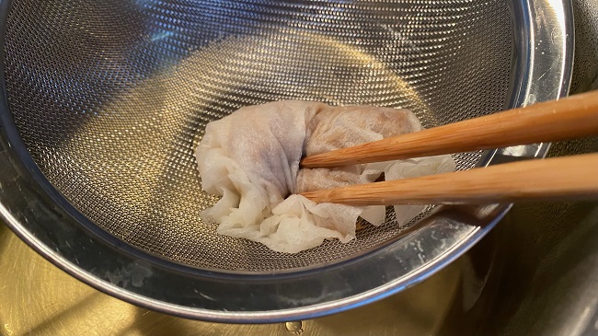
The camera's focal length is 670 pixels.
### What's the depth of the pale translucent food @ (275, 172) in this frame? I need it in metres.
0.248 m

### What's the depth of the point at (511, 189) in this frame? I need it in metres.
0.165 m

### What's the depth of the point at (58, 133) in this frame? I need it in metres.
0.240 m

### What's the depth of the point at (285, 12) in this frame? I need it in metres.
0.286 m

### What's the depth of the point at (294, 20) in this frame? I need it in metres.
0.288 m

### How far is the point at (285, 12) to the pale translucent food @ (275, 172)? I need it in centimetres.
7.8 cm

